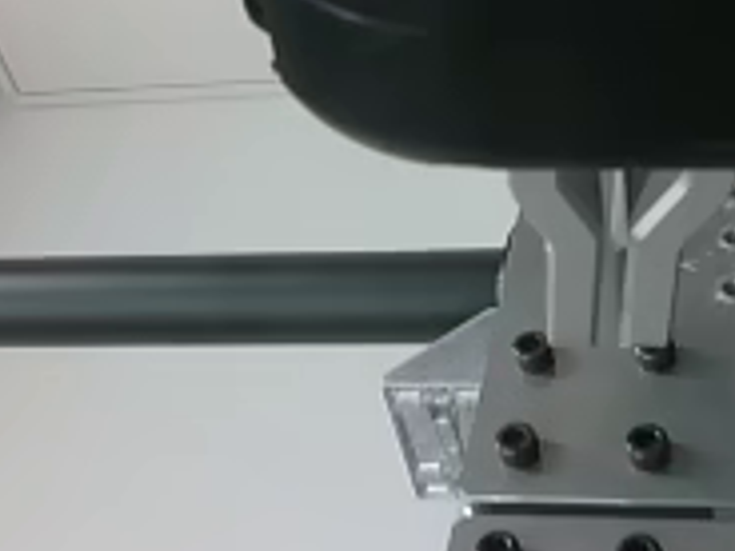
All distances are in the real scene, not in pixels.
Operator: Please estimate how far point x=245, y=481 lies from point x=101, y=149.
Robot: Roughly 0.65 meters.
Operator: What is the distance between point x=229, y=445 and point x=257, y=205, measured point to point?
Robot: Roughly 0.36 meters.
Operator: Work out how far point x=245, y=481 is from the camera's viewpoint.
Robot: Roughly 1.24 meters.
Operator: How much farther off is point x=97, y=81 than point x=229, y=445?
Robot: Roughly 0.50 meters.
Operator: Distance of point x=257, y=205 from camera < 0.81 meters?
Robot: No.
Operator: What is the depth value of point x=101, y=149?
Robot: Roughly 1.71 meters.
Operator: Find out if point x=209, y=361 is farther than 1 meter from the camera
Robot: Yes.
